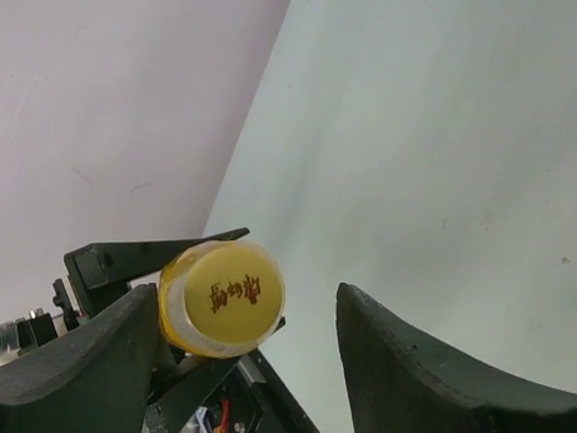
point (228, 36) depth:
32.1 in
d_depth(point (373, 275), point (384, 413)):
15.2 in
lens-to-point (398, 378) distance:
3.3 in
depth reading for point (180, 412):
9.7 in
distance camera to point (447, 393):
2.7 in
